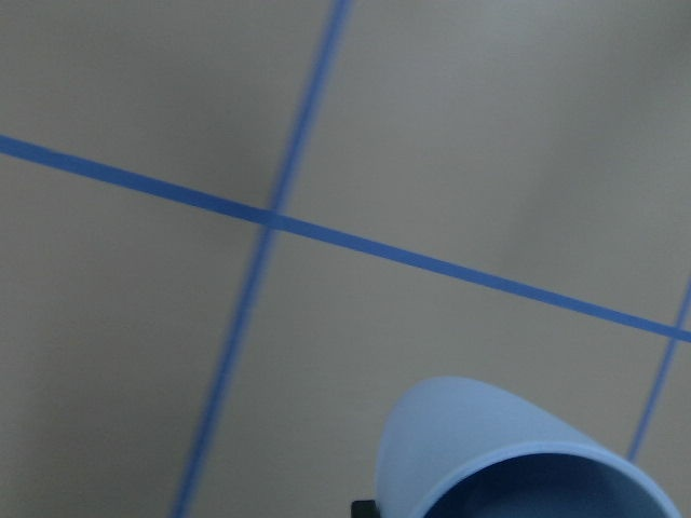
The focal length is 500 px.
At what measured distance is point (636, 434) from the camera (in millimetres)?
479

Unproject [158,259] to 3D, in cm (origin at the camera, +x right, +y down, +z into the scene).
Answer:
(-11.9, -0.2, 32.0)

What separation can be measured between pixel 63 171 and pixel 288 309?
0.16 meters

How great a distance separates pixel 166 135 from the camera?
1.017 ft

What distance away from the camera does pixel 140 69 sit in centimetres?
30.0

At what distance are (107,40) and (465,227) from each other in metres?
0.27

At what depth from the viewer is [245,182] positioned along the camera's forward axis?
0.33 metres

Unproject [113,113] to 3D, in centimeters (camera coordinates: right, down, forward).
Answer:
(-13.8, -8.8, 29.9)

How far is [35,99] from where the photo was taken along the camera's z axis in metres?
0.28

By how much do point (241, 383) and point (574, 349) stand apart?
287 millimetres

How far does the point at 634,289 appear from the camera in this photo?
45.0cm

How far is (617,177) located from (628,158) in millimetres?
20

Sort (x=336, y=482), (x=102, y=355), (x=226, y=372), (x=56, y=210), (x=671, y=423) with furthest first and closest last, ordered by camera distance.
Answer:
(x=671, y=423)
(x=336, y=482)
(x=226, y=372)
(x=102, y=355)
(x=56, y=210)

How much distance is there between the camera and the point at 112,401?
1.064 ft

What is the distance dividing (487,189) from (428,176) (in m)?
0.05

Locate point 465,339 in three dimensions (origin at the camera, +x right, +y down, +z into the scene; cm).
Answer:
(9.6, 6.2, 40.2)

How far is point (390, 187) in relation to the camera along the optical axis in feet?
1.19

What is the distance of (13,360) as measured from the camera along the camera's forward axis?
0.30 meters

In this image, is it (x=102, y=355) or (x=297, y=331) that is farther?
(x=297, y=331)

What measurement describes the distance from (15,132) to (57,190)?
0.125 feet

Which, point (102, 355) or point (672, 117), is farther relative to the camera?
point (672, 117)

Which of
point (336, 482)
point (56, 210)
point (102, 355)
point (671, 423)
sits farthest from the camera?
point (671, 423)

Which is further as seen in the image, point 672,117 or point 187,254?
point 672,117
